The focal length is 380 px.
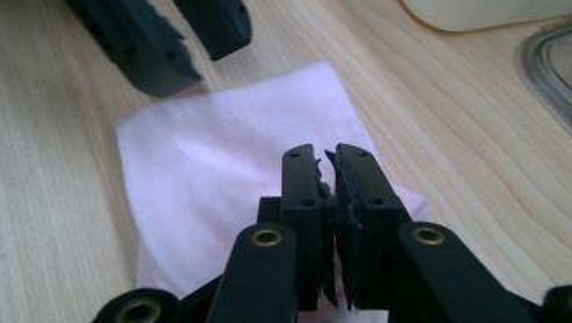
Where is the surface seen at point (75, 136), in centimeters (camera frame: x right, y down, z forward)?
(-7.6, -0.9, 13.7)

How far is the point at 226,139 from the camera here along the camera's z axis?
0.412 ft

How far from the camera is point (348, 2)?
0.656 feet

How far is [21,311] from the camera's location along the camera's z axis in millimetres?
109

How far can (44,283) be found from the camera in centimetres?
11.3

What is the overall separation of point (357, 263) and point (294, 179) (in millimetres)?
20

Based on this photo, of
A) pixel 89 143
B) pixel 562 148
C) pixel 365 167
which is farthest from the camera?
pixel 562 148

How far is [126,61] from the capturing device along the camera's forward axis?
11.4cm

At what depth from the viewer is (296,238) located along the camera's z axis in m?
0.062

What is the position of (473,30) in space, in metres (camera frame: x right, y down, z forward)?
(0.105, -0.074, 0.207)

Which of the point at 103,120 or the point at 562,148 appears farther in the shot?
the point at 562,148

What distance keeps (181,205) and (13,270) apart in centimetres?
5.5

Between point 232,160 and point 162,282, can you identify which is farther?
point 232,160

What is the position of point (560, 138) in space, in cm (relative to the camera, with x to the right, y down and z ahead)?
(13.2, -1.1, 17.8)

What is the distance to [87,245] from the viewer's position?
120 mm

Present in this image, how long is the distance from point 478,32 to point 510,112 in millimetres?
55

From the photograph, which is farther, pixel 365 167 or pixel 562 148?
pixel 562 148

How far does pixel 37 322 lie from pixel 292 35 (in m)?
0.148

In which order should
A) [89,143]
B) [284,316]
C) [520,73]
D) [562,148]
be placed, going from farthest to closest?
[520,73], [562,148], [89,143], [284,316]

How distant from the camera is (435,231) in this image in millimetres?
63

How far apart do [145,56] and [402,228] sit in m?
0.087

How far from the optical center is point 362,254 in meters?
0.067
